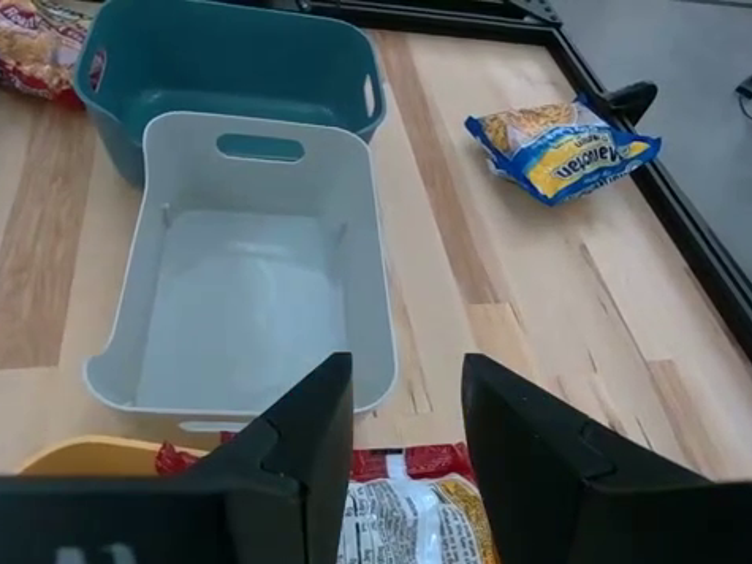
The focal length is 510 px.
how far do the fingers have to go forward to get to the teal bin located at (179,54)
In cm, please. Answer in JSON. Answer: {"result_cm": 35.8}
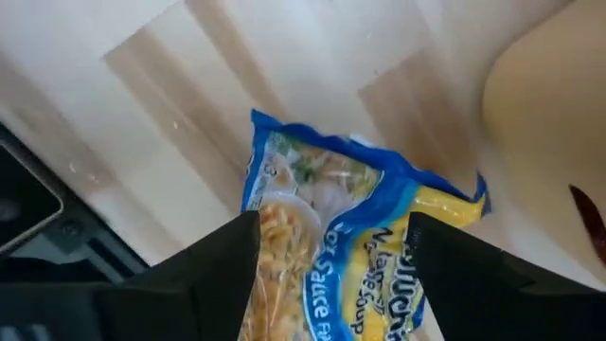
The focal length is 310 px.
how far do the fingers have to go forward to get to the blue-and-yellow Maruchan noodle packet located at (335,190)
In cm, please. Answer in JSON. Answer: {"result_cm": 0.8}
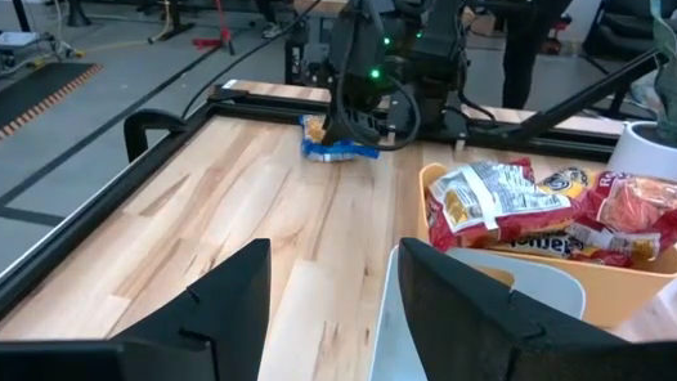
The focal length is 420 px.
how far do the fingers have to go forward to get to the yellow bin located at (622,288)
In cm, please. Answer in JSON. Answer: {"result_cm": 19.3}
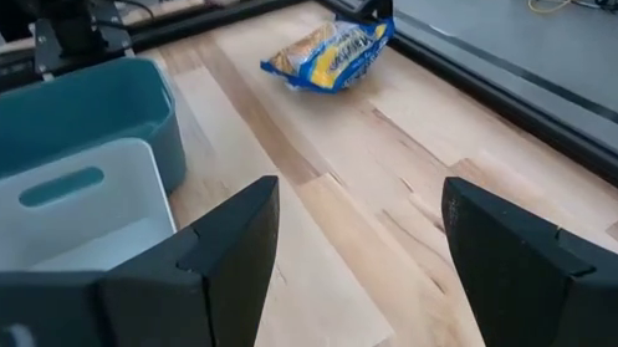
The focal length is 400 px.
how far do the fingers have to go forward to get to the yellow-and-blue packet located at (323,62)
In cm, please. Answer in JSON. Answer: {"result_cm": 35.1}
